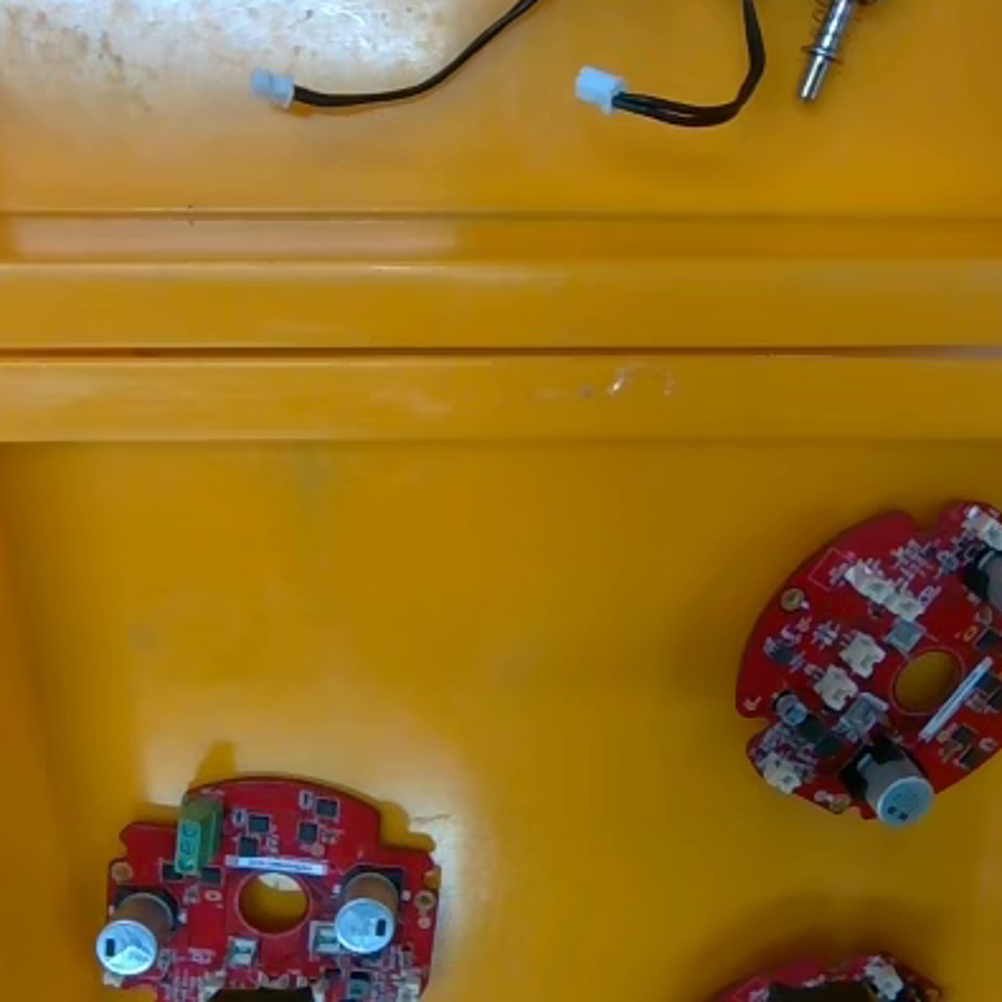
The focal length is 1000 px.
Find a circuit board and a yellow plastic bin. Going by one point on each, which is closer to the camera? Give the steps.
Circuit board: at (211, 934), depth ~ 28.0 cm
Yellow plastic bin: at (498, 465), depth ~ 24.5 cm
Compare the depths: 24.5 < 28.0
Closer to the camera: yellow plastic bin
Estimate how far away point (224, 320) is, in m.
0.170
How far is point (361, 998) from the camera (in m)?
0.286
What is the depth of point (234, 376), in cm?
17.3
